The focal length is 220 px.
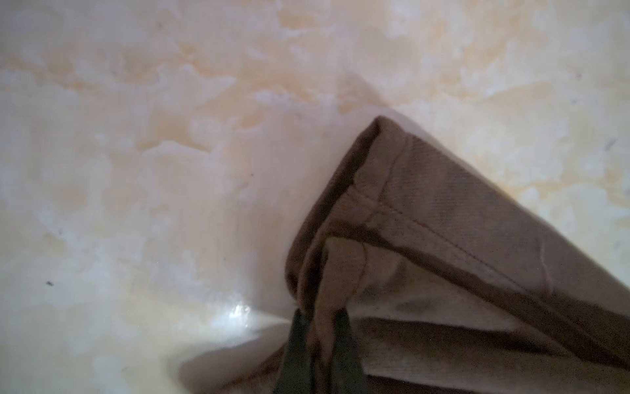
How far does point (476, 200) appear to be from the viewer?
96 mm

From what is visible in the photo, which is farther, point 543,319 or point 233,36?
point 543,319

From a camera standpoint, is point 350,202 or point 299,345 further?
point 350,202

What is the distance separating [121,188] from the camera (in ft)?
0.283

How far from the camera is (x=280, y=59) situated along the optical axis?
0.082m

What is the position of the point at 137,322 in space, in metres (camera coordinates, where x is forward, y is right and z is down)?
(0.095, -0.078, 0.052)

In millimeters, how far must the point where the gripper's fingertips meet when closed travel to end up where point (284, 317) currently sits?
15

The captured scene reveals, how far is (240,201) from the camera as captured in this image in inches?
3.53

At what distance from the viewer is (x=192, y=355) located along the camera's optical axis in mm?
99

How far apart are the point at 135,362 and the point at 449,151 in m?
0.161

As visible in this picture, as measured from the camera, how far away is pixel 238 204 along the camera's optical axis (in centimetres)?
9.0

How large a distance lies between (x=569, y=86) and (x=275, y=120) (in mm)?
121

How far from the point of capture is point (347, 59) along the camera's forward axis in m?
0.084

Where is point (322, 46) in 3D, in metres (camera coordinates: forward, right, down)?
(0.083, 0.002, -0.052)

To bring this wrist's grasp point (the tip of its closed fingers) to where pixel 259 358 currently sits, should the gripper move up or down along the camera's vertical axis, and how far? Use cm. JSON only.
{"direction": "down", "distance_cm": 2.0}

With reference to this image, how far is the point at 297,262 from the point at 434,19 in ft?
0.341

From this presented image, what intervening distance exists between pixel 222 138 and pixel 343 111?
4.8 cm

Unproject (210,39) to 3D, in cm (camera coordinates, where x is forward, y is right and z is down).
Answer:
(8.0, -3.9, -5.3)

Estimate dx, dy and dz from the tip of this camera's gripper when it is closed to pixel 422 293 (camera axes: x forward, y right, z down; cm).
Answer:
(0.1, 4.5, -1.0)

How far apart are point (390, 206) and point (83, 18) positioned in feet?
0.425

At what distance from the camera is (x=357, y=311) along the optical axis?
0.312ft

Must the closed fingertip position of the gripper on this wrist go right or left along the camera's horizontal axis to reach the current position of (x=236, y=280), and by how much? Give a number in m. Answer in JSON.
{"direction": "left", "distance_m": 0.035}

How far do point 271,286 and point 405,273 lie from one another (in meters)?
0.059

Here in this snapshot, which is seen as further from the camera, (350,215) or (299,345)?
(350,215)

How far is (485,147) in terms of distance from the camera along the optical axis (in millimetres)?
92
